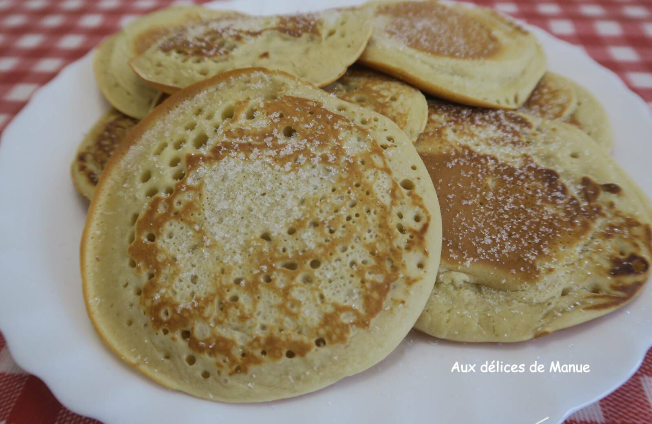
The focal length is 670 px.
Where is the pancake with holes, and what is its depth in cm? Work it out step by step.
Position in the image: (258, 240)
Edge pixels: (83, 282), (435, 196)
Apparent size = √((435 - 83)² + (282 - 196)²) = 362 px
Actual size ≈ 10.5 cm
Depth = focal length · actual size / apparent size = 670 · 10.5 / 362 = 19.4 cm
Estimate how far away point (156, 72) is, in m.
0.240
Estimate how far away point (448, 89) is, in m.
0.236
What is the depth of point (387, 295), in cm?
18.6
